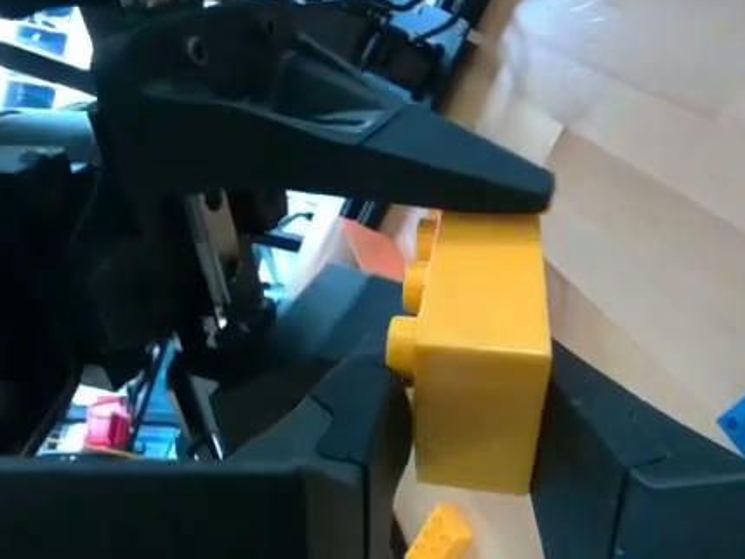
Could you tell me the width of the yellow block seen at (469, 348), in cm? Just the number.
2.4
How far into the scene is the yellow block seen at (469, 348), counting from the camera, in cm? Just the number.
8.1
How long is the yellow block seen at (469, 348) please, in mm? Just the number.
50
